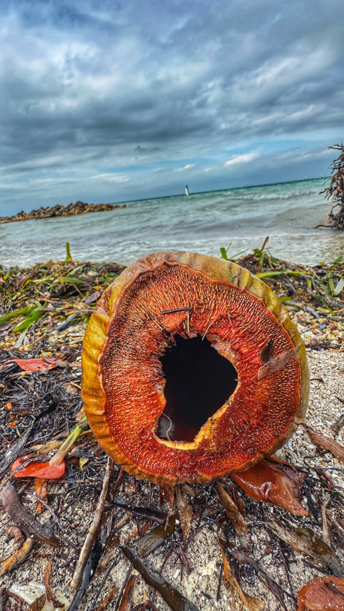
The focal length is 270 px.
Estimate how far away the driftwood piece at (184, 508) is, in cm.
19.1
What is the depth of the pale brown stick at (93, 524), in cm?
17.9
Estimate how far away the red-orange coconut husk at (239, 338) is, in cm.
15.7
